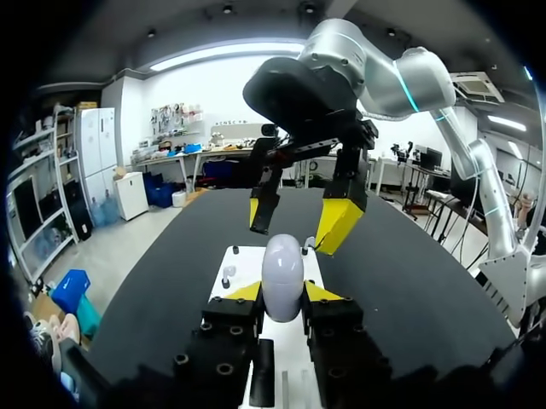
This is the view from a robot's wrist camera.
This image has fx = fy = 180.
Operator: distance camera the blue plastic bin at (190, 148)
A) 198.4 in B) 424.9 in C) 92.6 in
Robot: C)
